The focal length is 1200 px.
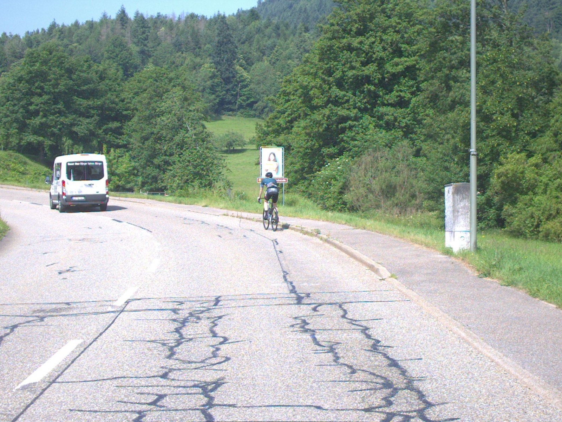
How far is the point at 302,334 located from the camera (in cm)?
1187

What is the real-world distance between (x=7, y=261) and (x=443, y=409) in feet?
56.9

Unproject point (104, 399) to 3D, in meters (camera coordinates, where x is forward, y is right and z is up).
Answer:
(8.50, -1.24, -1.32)

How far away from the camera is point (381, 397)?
328 inches

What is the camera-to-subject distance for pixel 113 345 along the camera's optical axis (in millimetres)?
11449

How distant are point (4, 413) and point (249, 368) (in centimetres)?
240

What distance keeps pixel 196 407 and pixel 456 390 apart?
1.91m

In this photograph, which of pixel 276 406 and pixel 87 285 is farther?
pixel 87 285

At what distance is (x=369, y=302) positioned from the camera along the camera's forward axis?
1467cm

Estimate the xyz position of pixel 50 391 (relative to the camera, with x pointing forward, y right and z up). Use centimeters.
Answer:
(880, -169, -132)

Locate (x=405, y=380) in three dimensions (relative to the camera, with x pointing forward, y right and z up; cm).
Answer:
(906, 93, -126)

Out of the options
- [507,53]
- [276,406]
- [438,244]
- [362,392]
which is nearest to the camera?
[276,406]

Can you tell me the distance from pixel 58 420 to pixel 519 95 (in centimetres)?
6670

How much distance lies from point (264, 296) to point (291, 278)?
242 centimetres

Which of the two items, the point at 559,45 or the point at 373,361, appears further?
the point at 559,45

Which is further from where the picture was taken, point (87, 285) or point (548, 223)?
point (548, 223)

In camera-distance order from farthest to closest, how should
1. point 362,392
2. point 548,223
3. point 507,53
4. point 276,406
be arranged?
point 507,53
point 548,223
point 362,392
point 276,406

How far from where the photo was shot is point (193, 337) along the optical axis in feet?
38.9

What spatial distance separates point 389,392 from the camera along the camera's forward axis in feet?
28.0

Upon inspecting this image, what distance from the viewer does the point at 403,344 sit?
1096 cm

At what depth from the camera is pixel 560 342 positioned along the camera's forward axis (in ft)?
35.4

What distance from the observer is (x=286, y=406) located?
8.05m

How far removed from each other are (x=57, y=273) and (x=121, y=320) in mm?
7473
